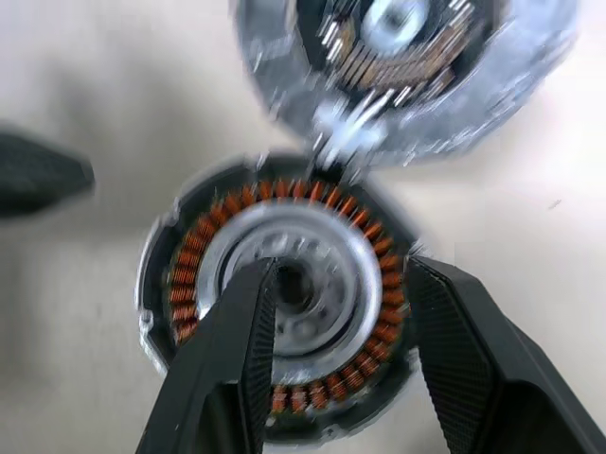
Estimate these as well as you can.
depth of the motor housing at (284, 304) (m): 0.122
pixel (78, 275) depth estimate (m): 0.141
pixel (55, 308) or pixel (137, 114) in front: pixel (55, 308)
estimated depth of pixel (84, 344) (m): 0.134
pixel (345, 159) camera distance (m): 0.131
pixel (92, 421) → the motor housing at (284, 304) length (m): 0.077
